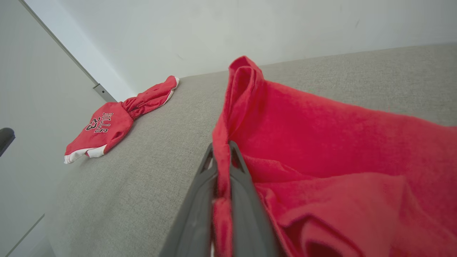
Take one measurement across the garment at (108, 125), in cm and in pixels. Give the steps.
Actual size ≈ 30.9 cm
Edges: (64, 163), (158, 84)
Apparent size = √((158 − 64)² + (163 − 84)²) = 123 px
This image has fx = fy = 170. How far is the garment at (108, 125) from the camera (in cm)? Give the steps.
Depth = focal length × actual size ÷ apparent size = 170 × 30.9 ÷ 123 = 42.7 cm
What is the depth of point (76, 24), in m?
0.85
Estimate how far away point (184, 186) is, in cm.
20.7
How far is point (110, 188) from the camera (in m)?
0.28
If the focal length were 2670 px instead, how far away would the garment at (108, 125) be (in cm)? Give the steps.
Depth = focal length × actual size ÷ apparent size = 2670 × 30.9 ÷ 123 = 670.8 cm
